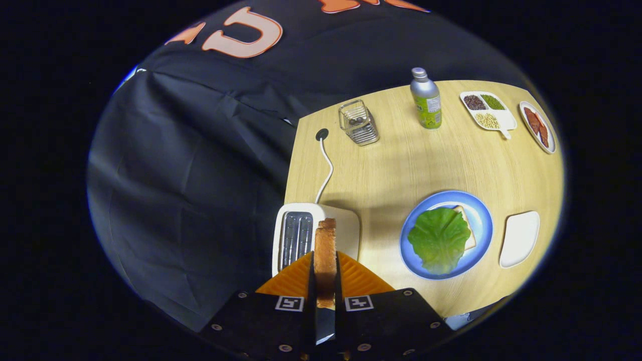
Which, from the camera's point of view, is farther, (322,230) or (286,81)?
(286,81)

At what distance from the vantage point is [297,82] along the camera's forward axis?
577 mm

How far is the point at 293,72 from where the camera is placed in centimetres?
49.5

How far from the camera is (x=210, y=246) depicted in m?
0.53

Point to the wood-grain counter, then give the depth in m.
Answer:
(401, 160), 0.375 m

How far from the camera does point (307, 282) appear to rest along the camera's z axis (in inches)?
3.52

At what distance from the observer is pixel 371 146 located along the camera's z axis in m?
0.44

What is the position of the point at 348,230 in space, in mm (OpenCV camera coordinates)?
(48, 104, 330)

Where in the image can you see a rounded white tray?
[519, 238]

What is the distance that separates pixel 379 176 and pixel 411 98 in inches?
12.25

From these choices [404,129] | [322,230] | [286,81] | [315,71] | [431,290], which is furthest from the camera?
[286,81]

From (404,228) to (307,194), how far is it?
12.59 inches

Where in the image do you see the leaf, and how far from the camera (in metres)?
(439,239), 0.245 metres

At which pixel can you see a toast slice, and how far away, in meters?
(325, 250), 0.112 meters

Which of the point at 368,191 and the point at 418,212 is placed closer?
the point at 418,212

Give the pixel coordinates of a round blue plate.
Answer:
(481, 215)

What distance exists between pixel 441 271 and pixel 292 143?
1.00 meters

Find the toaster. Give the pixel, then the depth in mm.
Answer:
(346, 225), 322 mm

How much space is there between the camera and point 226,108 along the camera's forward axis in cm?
62.7

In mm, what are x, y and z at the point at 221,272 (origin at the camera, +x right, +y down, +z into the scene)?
(-461, 433, 527)

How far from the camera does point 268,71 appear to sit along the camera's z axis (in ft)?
1.59

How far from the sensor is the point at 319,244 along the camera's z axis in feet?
0.38

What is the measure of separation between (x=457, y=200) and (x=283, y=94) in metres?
0.86
